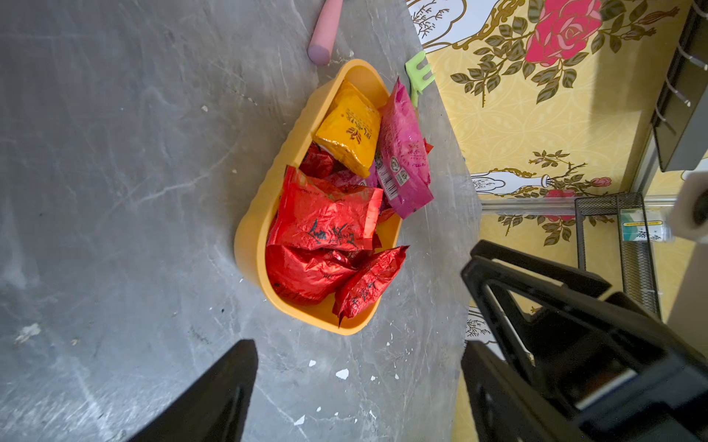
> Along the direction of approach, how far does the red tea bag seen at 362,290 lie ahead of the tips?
11.0 cm
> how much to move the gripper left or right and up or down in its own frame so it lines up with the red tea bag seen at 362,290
Right by 0.7 cm, down by 7.2 cm
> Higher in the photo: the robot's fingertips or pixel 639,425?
The robot's fingertips
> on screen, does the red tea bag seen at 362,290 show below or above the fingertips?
Above
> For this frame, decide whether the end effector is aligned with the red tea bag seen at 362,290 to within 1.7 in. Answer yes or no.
No
